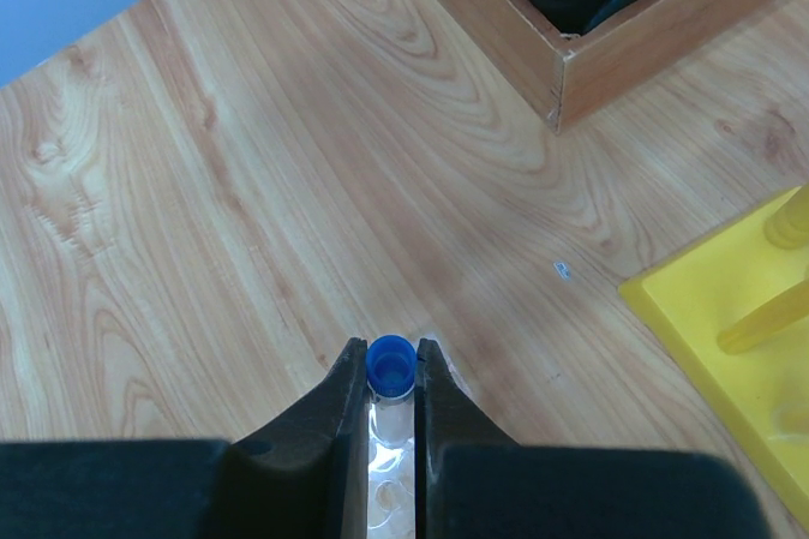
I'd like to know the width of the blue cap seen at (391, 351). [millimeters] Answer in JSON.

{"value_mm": 11}

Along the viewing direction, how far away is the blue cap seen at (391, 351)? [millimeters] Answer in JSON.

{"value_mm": 123}

